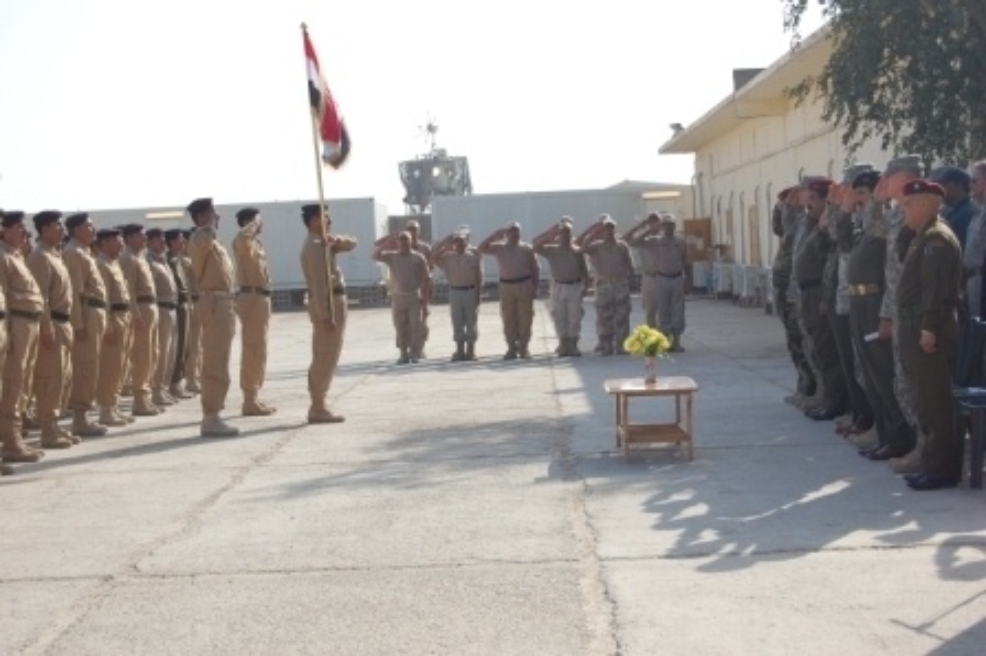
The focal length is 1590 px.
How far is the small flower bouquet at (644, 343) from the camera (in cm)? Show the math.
Edges: (623, 342), (670, 342)
Real size ≈ 33.3 cm
Size in pixels = 670 − 623 = 47 px
Distance from the camera = focal length × real size ÷ size in pixels = 1590 × 33.3 ÷ 47 = 1126.5 cm
